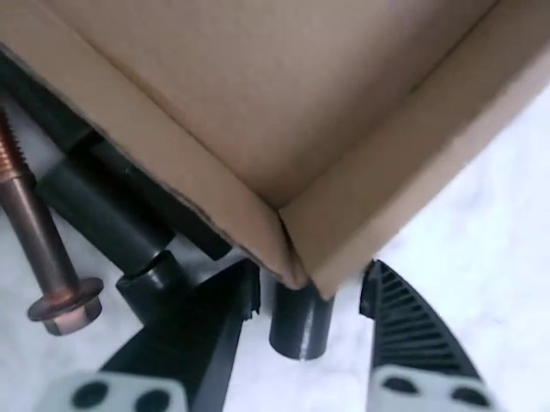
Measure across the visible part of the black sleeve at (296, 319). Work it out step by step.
Physical size: about 1.7 cm
Opposite edges: (273, 317), (329, 324)
Size in pixels = sqrt((329 - 273)^2 + (324 - 317)^2) = 56 px
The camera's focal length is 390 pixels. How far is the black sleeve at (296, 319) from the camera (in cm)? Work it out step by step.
Depth = focal length * physical size / size in pixels = 390 * 1.7 / 56 = 11.8 cm
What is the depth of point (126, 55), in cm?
10.9
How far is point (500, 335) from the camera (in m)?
0.141
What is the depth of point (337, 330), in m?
0.140
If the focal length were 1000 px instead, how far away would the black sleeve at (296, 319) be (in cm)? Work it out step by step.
Depth = focal length * physical size / size in pixels = 1000 * 1.7 / 56 = 30.4 cm
